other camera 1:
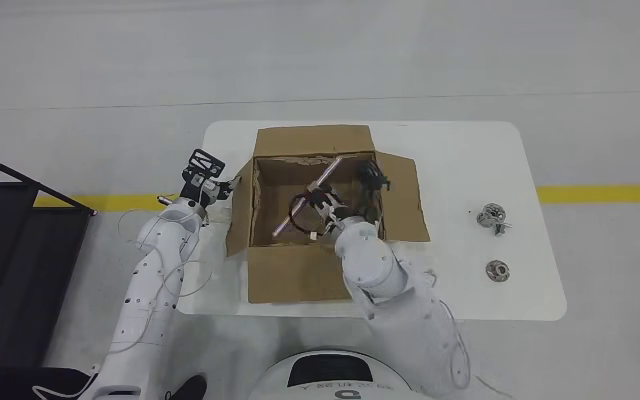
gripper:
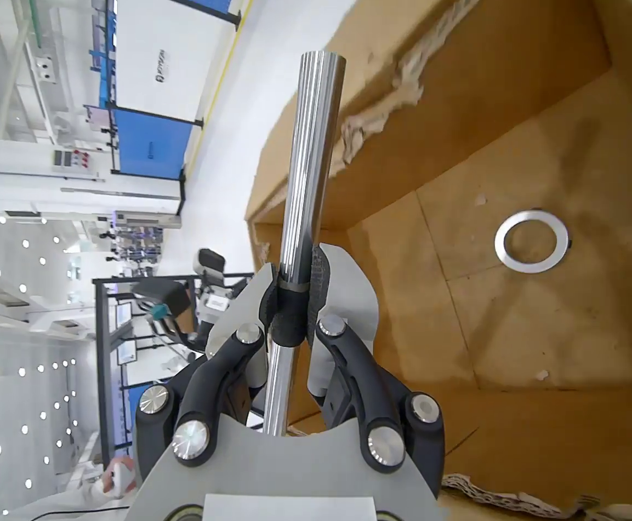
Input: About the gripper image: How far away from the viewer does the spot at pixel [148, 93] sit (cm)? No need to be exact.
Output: around 287 cm
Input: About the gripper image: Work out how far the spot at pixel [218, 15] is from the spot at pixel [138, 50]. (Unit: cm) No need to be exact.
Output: around 90 cm
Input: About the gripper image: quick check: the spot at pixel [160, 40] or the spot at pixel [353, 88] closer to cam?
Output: the spot at pixel [353, 88]
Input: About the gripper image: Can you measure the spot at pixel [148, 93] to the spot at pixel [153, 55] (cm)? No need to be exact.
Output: around 52 cm
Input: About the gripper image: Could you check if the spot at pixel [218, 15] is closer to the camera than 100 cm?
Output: no
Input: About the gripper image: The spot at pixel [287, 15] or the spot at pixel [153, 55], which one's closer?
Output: the spot at pixel [287, 15]
